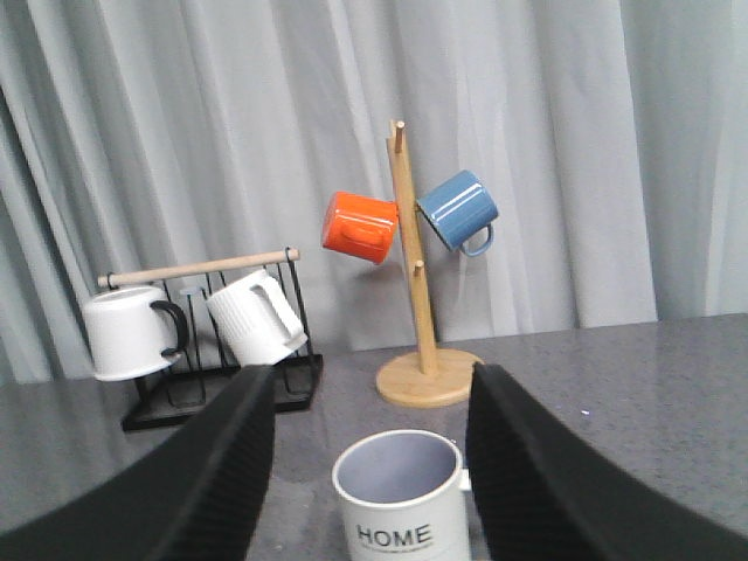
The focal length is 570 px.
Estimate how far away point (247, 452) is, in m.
0.09
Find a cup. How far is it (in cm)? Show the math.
Location: (458, 209)
Endpoints: (437, 234), (491, 198)
Size in pixels = √((491 - 437)² + (234 - 198)²) = 65 px
Physical size ≈ 7.0 cm
Distance = focal length · physical size / size in pixels = 570 · 7.0 / 65 = 61.4 cm
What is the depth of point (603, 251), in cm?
73.3
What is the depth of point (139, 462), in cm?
8.1
